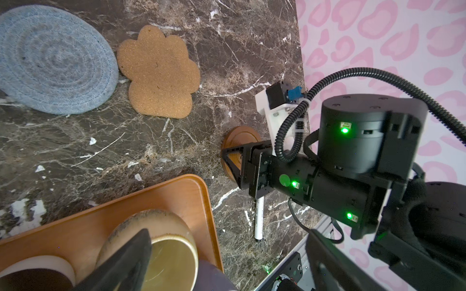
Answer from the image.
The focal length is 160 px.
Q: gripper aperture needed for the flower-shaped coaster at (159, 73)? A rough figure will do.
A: 10 cm
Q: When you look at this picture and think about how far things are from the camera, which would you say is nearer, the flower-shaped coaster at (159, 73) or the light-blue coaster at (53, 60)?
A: the light-blue coaster
